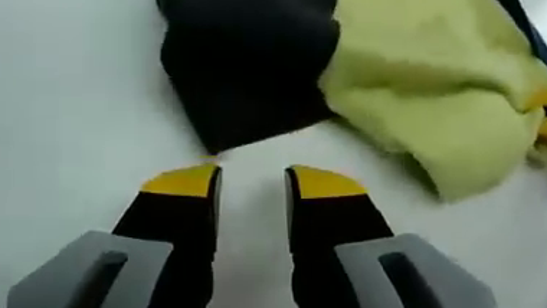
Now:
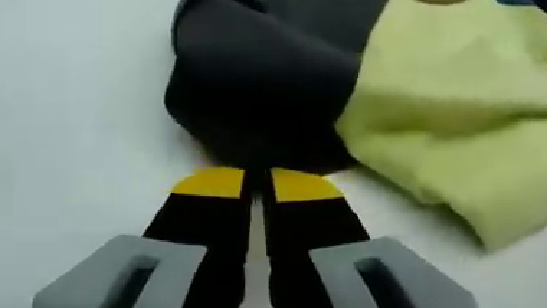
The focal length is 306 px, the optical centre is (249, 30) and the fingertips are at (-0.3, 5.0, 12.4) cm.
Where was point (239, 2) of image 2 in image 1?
out of view
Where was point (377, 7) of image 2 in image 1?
out of view
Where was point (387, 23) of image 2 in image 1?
out of view
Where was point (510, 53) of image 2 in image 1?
[464, 31]
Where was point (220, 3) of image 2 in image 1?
out of view
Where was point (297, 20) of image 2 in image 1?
out of view
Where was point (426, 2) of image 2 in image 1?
out of view
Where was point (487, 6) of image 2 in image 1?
out of view
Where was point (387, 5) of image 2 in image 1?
out of view
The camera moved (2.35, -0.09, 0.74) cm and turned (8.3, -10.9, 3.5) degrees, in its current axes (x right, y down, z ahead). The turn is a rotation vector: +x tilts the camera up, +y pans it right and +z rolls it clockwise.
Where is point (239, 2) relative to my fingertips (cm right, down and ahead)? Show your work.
Match in image 1: out of view, so can't triangulate
Estimated depth ≈ 15.8 cm
Right of the camera = (x − centre x) × depth ÷ focal length = (239 − 249) × 15.8 ÷ 306 = -0.5 cm
Down from the camera = (y − centre y) × depth ÷ focal length = (2 − 30) × 15.8 ÷ 306 = -1.4 cm
From the fingertips = (right, down, depth) − fingertips = (-0.5, -1.4, 15.8) − (-0.3, 5.0, 12.4) = (-0.2, -6.4, 3.4) cm
Between the fingers? no
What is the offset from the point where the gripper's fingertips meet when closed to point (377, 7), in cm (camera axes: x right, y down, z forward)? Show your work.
Match in image 1: out of view, so can't triangulate
Estimated depth ≈ 20.3 cm
Right of the camera ≈ 9.1 cm
Down from the camera ≈ -1.6 cm
From the fingertips = (right, down, depth) − fingertips = (9.1, -1.6, 20.3) − (-0.3, 5.0, 12.4) = (9.4, -6.6, 7.9) cm
Between the fingers? no
